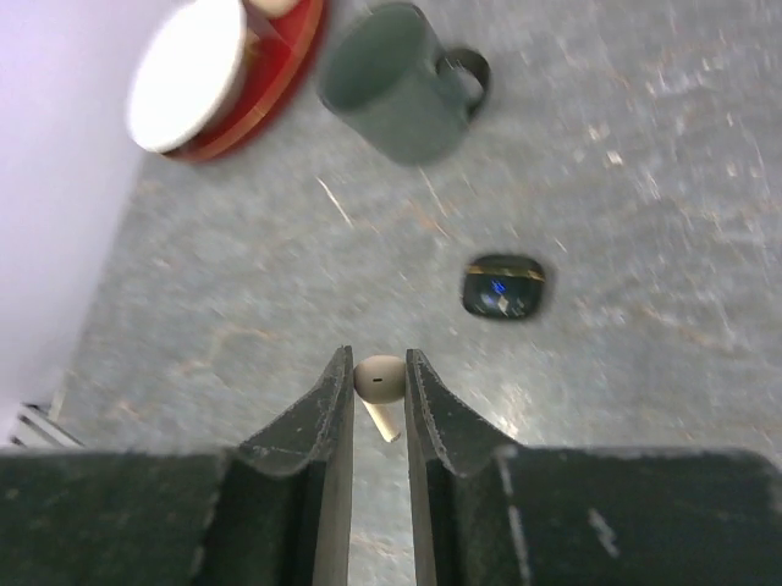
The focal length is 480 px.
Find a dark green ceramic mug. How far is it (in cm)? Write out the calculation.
Location: (373, 78)
Edges: (344, 38), (466, 130)
Span in pixels = sqrt((466 - 344)**2 + (130 - 38)**2) = 153 px
Actual span ~ 11.4 cm
Distance from the camera = focal length * actual span / span in pixels = 480 * 11.4 / 153 = 35.8 cm
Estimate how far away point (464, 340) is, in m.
0.331
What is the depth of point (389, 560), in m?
0.319
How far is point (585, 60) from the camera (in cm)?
33.6
